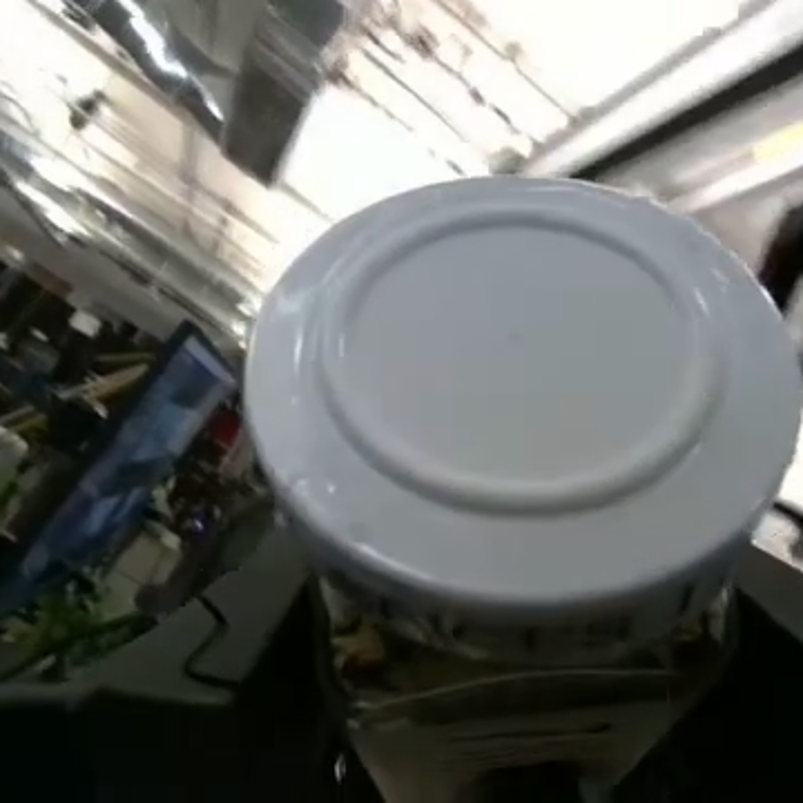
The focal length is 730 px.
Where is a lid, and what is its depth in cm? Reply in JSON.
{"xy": [523, 393], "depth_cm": 5.5}
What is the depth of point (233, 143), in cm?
356.3
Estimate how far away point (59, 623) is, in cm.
106.3
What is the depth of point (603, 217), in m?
0.062
